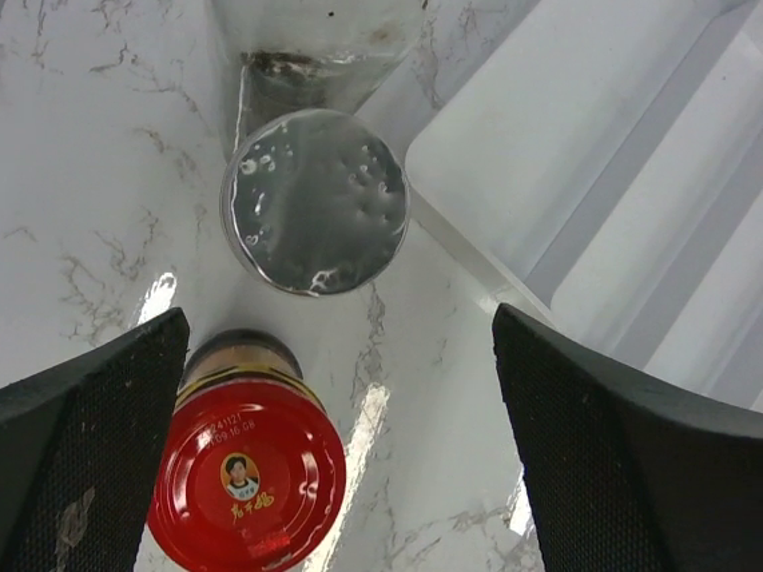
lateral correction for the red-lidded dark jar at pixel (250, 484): Left
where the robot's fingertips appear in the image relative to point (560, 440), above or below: Above
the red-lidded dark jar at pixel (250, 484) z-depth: 167 millimetres
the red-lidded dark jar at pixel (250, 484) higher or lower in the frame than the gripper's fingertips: Lower
